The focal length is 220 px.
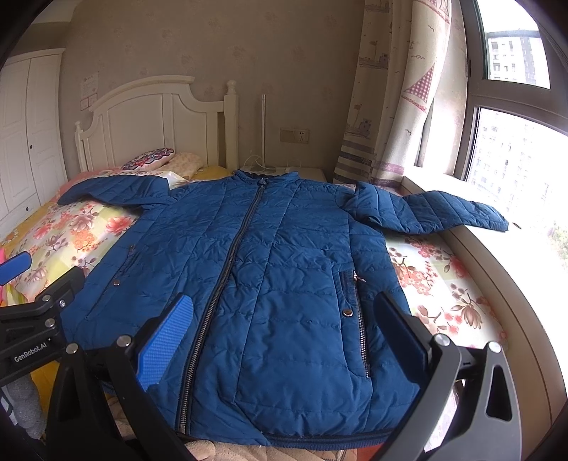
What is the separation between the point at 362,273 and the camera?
0.31 m

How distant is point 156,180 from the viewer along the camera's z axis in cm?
52.2

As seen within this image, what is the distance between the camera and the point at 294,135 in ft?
3.99

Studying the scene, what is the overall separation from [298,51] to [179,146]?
93.7 cm

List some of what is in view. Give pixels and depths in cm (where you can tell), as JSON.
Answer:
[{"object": "curtain", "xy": [387, 92]}, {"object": "blue quilted jacket", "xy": [277, 270], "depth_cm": 30.7}, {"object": "windowsill", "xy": [525, 270]}, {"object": "bedside table", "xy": [311, 173]}]

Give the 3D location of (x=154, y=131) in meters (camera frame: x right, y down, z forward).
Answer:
(-0.853, -0.682, 1.164)

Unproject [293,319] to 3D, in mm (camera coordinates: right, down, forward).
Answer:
(11, 96, 236)

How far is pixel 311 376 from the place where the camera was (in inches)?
7.02

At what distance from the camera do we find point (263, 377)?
175 millimetres

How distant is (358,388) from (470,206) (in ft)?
1.72

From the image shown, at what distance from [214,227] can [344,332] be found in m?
0.29

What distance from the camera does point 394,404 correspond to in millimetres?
149

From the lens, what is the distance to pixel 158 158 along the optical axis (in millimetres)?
1008

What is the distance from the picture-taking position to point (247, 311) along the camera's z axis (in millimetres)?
241

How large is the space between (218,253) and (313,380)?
237 mm

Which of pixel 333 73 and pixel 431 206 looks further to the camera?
pixel 333 73

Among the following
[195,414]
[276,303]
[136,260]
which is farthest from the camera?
[136,260]

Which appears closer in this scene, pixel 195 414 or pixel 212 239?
pixel 195 414
